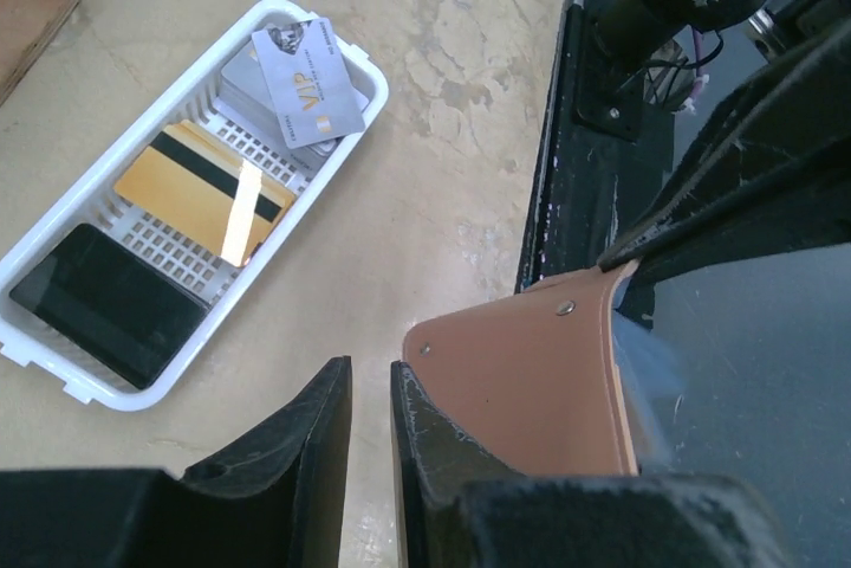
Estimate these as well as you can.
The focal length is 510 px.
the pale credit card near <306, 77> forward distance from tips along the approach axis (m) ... 0.248
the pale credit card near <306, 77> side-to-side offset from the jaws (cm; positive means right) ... -5.1
